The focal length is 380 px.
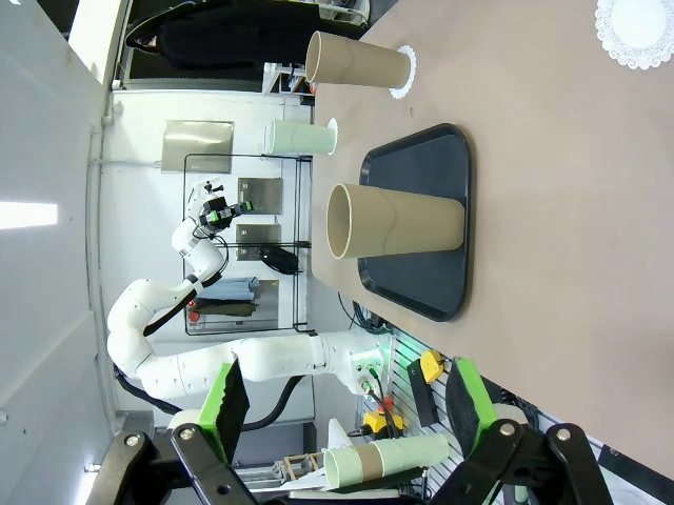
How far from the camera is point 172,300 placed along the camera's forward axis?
0.99 metres

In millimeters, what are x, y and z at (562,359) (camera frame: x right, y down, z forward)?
(211, 90, 312)

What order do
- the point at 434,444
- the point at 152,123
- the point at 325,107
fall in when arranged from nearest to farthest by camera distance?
the point at 434,444, the point at 325,107, the point at 152,123

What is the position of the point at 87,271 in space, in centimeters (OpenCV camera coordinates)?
(-264.3, 9.0, 343.2)

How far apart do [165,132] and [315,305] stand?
2522 mm

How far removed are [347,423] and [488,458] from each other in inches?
142.20

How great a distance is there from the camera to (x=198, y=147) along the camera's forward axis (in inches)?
151.33

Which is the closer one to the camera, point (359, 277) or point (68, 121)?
point (359, 277)

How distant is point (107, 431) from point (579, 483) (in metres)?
4.89

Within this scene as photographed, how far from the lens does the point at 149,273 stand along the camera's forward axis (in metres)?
3.81

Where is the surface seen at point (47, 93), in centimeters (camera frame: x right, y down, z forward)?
(-230.2, -134.6, 217.5)

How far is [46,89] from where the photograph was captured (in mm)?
2139

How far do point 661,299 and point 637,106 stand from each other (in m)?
0.15

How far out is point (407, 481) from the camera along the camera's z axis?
0.65 meters

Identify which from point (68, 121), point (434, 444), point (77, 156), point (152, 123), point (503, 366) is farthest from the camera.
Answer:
point (152, 123)

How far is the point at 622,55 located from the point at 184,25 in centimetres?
233.7

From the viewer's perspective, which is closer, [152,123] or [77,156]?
[77,156]

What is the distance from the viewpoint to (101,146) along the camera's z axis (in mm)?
3522

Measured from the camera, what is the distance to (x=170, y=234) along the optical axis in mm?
3841

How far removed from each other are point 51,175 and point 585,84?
136.92 inches

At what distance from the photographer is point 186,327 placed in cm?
388.5

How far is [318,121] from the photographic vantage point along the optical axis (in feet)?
3.49
